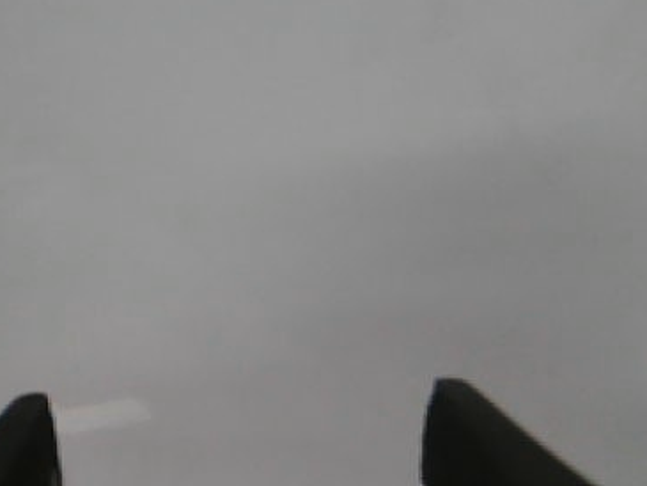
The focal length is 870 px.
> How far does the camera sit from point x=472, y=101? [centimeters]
27.0 cm
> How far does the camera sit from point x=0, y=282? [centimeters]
31.1 cm
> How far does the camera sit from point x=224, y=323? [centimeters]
28.7 cm
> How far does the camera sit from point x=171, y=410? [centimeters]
29.1 cm
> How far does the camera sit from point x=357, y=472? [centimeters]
27.4 cm
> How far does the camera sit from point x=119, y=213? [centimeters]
29.9 cm
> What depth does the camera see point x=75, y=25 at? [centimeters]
30.7 cm
